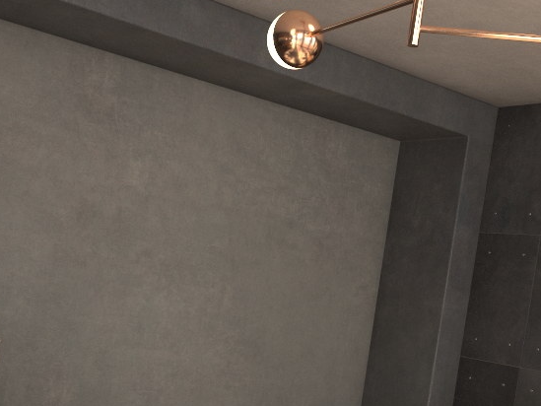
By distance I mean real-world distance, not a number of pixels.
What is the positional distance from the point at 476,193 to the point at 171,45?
2.89m

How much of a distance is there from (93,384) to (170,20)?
246 cm

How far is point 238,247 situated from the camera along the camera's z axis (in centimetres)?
662

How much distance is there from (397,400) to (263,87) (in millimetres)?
2786

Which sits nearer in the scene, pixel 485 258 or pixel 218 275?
pixel 218 275

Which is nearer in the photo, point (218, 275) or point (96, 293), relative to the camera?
point (96, 293)

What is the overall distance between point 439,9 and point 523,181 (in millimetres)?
2208

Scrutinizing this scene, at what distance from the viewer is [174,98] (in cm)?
628

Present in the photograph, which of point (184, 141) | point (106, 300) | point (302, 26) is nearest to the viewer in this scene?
point (302, 26)

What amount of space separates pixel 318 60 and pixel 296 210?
133 centimetres

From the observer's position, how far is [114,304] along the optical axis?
19.6 feet

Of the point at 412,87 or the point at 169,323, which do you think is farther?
the point at 412,87

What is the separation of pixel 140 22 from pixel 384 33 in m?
1.58

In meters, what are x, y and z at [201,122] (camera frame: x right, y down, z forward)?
(-0.50, -0.57, 6.42)

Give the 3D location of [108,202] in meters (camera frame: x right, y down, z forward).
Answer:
(-1.10, 0.00, 5.96)

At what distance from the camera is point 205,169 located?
21.1ft

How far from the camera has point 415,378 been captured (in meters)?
7.01

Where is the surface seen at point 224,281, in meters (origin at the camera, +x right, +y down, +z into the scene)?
(-0.35, 0.59, 6.54)

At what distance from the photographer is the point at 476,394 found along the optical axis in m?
6.87

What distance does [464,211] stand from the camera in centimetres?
705

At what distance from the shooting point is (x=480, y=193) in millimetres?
7162

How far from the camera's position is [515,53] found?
582cm

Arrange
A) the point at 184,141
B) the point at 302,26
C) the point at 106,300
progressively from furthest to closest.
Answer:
1. the point at 184,141
2. the point at 106,300
3. the point at 302,26
